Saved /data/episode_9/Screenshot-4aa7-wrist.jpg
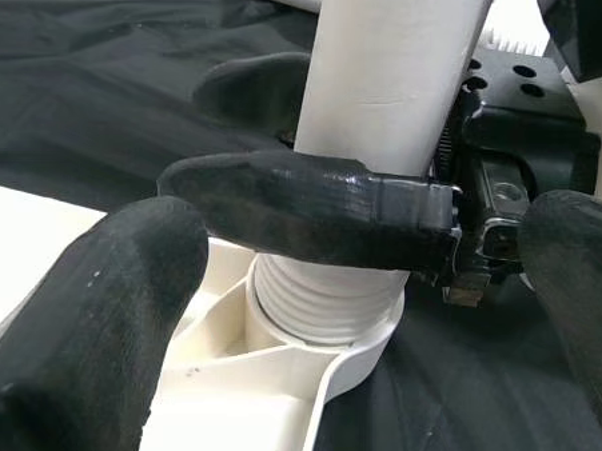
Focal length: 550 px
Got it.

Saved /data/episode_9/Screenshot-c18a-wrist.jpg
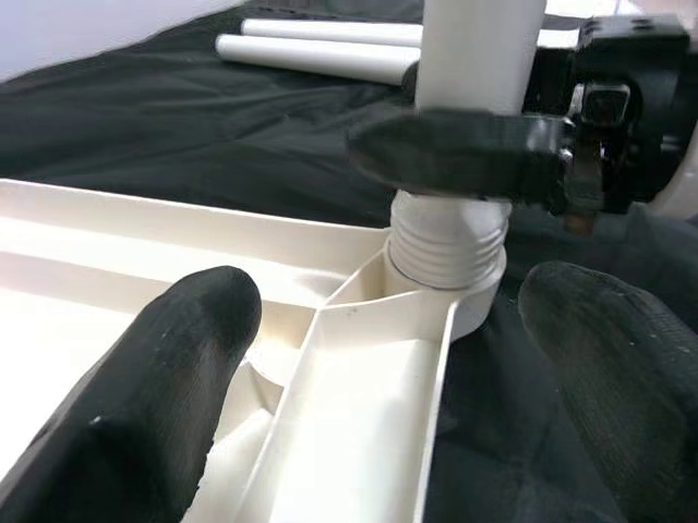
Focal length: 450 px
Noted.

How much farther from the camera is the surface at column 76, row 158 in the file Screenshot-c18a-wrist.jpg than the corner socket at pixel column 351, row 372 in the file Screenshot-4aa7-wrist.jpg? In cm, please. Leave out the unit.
15.6

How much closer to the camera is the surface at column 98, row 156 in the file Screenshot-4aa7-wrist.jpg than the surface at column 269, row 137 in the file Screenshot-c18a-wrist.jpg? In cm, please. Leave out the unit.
8.8

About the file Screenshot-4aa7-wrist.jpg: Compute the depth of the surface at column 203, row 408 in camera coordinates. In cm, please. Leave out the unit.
17.6

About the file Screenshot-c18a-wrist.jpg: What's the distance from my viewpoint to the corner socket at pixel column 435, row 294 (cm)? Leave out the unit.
18.8

